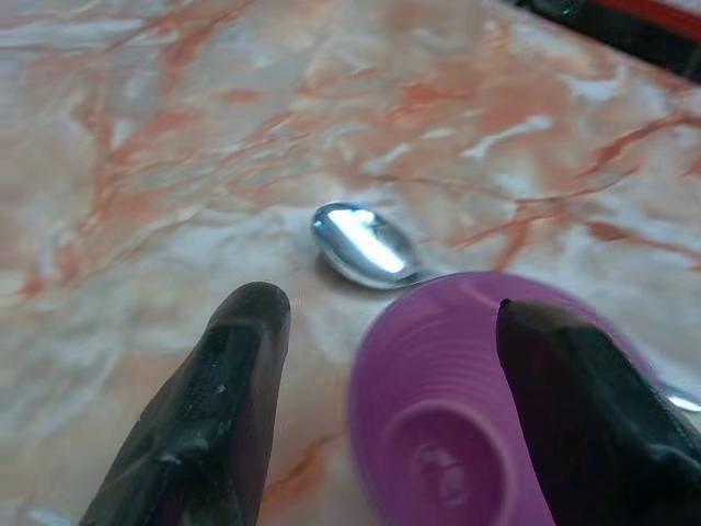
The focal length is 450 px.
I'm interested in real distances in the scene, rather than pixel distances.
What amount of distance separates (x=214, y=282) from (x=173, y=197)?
6.7 cm

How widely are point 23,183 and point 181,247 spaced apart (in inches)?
4.51

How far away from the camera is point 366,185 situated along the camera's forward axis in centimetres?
26.4

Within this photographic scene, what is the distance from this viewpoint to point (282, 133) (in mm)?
291

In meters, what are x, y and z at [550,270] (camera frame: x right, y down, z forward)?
(0.104, 0.004, 0.229)

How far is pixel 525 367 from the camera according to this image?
88 mm

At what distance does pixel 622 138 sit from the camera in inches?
11.62

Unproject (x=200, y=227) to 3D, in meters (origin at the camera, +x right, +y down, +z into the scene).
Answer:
(-0.081, -0.019, 0.243)

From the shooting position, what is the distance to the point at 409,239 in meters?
0.231

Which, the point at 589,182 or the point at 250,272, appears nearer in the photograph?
the point at 250,272

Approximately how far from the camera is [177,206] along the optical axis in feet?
0.825

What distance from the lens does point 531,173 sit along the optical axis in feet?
0.895

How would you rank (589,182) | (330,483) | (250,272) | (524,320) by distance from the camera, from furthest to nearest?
1. (589,182)
2. (250,272)
3. (330,483)
4. (524,320)

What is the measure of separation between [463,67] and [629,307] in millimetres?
222

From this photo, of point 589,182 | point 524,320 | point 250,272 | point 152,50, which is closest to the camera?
point 524,320

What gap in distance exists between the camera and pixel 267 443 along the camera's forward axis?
81 millimetres

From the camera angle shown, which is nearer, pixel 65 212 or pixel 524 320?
pixel 524 320

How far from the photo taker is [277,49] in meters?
0.354

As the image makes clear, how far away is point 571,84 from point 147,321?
13.13 inches

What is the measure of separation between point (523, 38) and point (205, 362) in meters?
0.405

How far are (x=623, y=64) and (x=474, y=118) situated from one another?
15.5 cm

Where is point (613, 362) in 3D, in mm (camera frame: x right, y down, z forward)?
(41, 15, 68)
